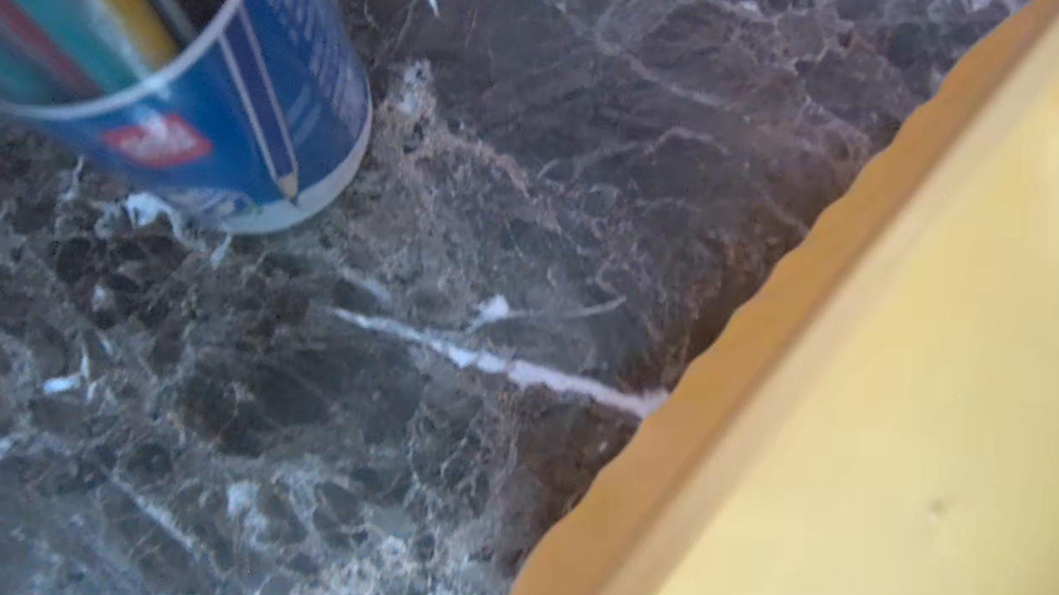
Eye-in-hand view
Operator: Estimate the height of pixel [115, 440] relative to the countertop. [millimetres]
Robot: 0
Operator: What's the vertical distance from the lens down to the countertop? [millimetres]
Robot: 159
